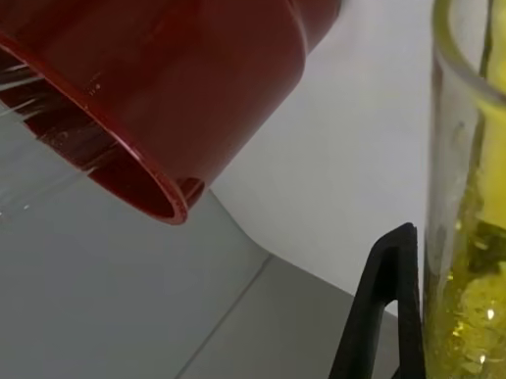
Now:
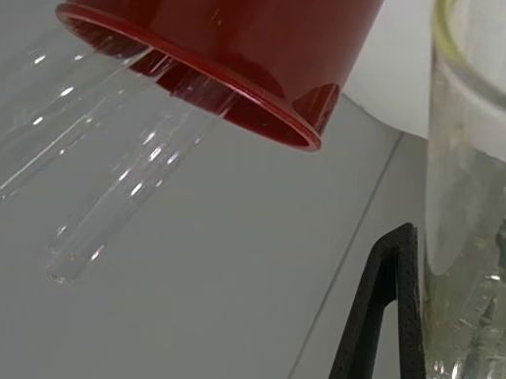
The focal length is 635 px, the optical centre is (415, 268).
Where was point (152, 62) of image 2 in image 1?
[25, 96]
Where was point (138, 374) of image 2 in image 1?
out of view
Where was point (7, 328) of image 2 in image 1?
out of view
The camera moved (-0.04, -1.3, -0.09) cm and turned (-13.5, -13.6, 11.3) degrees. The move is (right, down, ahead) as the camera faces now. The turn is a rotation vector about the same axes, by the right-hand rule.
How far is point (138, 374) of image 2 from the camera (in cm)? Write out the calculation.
Match in image 1: out of view, so can't triangulate
Depth ≈ 45.2 cm
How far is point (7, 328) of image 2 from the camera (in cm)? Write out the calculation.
Match in image 1: out of view, so can't triangulate
Depth ≈ 36.9 cm
